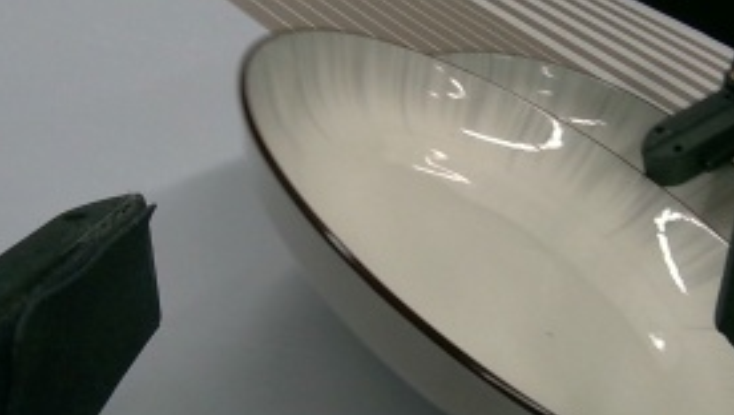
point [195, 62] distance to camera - 27.7 centimeters
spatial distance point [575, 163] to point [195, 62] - 18.1 centimeters
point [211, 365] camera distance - 17.5 centimeters
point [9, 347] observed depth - 5.9 centimeters
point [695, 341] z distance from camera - 19.5 centimeters
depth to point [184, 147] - 23.6 centimeters
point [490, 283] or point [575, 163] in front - point [490, 283]
